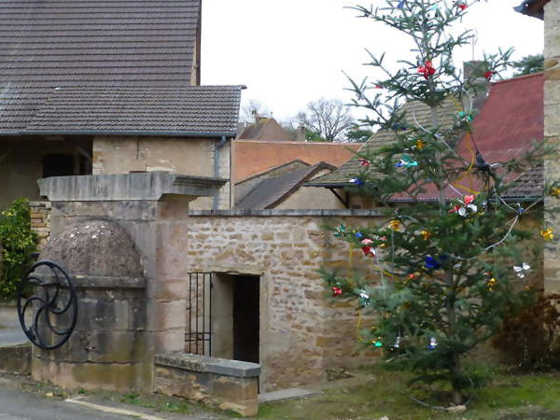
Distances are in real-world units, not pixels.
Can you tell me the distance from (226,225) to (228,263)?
0.60 m

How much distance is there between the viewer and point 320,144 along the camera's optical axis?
3414cm

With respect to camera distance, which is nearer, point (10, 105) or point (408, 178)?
point (408, 178)

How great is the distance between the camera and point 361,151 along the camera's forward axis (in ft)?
26.4

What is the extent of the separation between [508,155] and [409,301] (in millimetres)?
7766

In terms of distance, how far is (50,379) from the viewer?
788 cm

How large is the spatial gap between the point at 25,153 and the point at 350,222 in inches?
531

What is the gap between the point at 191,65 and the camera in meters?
21.1

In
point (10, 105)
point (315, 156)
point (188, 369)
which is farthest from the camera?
point (315, 156)

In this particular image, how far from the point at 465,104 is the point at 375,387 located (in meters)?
8.49

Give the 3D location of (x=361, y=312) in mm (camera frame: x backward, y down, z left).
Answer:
(-10766, 1445, -1154)

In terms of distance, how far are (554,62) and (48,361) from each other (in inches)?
293

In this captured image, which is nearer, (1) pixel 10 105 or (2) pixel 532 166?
(2) pixel 532 166

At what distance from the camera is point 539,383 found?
855 cm

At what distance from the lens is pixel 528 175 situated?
12161 mm

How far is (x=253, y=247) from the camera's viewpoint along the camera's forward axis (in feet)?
38.0

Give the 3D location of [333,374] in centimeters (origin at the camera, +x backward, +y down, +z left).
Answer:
(-1059, 229, -75)

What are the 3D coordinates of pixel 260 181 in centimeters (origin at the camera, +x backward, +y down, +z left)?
(-2826, -106, 71)

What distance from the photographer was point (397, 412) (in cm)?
754

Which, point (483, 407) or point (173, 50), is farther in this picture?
point (173, 50)

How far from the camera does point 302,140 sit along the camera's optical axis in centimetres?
4292

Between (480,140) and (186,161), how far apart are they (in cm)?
710

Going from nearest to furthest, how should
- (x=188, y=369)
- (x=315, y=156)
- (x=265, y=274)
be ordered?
(x=188, y=369), (x=265, y=274), (x=315, y=156)
